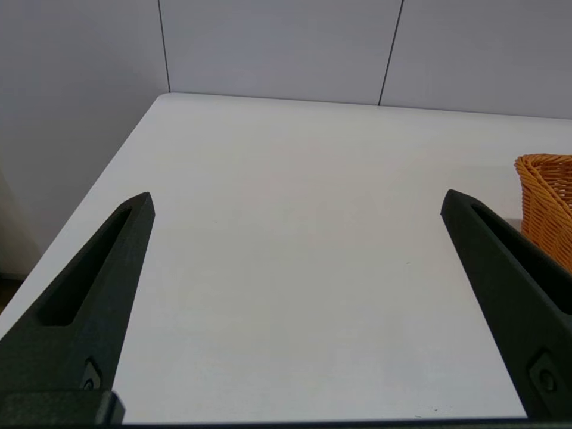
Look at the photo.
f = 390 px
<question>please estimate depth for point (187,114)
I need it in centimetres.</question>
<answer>63 centimetres</answer>
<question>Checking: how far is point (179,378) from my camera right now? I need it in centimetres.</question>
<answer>29 centimetres</answer>
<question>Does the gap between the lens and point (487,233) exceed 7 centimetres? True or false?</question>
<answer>true</answer>
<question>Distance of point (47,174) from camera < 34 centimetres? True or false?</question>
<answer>false</answer>
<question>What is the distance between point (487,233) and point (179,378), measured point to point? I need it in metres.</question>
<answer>0.26 metres</answer>
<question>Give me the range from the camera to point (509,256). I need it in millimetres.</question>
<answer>91 millimetres</answer>
